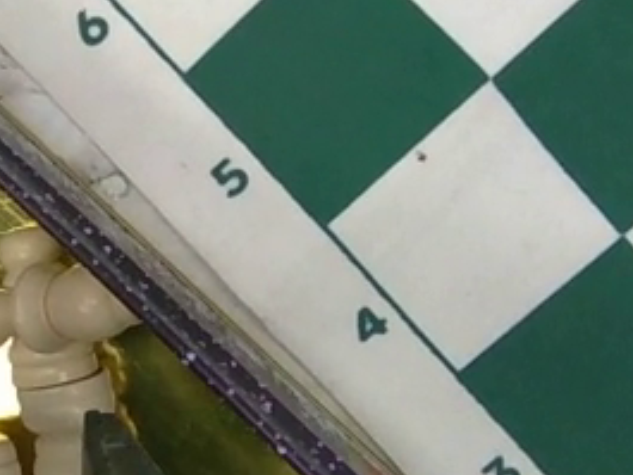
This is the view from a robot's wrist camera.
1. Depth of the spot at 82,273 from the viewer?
Seen from the camera, the spot at 82,273 lies at a depth of 0.159 m.
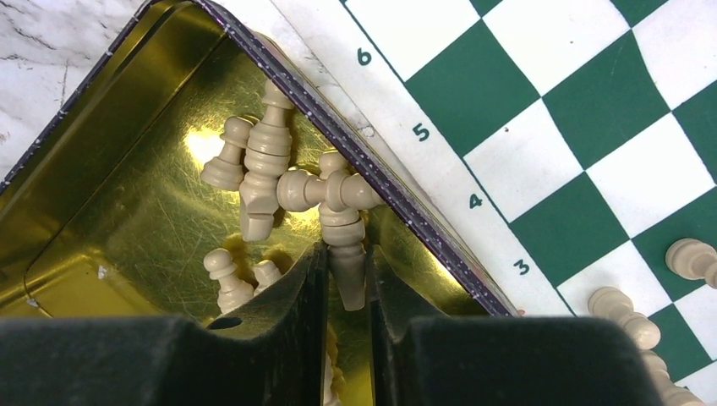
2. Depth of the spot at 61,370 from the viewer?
Seen from the camera, the spot at 61,370 lies at a depth of 0.031 m.
